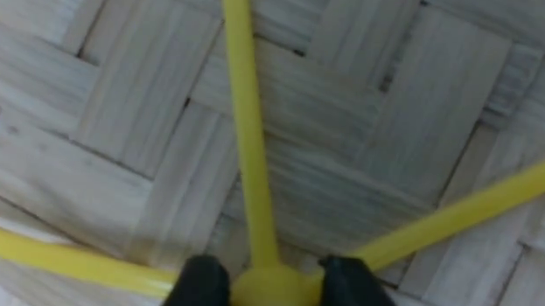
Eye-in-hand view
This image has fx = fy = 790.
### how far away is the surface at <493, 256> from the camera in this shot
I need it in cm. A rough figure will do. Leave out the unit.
12

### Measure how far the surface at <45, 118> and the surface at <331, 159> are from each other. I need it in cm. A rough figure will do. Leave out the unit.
4

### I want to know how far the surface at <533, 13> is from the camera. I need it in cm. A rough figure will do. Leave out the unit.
12

